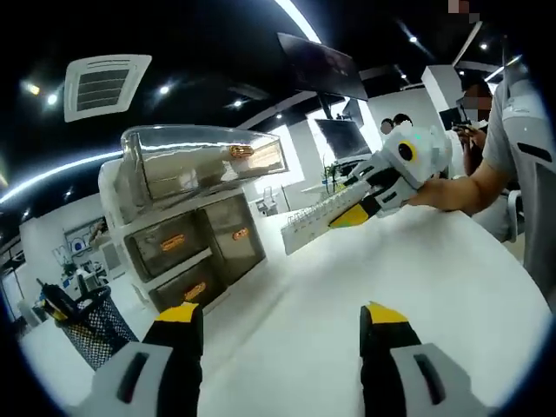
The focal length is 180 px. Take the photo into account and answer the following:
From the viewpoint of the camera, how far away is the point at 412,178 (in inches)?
7.46

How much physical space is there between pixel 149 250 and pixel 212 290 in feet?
0.348

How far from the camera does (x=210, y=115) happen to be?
324.7 centimetres

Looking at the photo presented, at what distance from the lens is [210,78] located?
208.7 cm

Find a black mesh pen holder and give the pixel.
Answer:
(91, 326)

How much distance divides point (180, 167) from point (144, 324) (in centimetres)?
26.8

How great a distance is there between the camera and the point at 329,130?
784 mm

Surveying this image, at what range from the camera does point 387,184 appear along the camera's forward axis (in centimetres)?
23.3

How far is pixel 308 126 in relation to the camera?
165.83 inches

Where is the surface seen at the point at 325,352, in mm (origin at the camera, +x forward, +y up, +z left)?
(114, -105, -34)

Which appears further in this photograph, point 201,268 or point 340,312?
point 201,268

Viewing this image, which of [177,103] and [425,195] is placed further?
[177,103]

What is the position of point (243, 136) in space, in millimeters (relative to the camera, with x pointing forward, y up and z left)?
(185, 91, 42)

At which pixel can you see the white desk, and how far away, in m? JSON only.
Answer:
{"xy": [417, 278], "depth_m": 0.151}

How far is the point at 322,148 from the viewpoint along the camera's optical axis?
4.197m

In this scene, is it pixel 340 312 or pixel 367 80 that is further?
pixel 367 80

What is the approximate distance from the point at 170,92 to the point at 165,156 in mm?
3076

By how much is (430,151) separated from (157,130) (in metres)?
0.280

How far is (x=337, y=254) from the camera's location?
11.24 inches
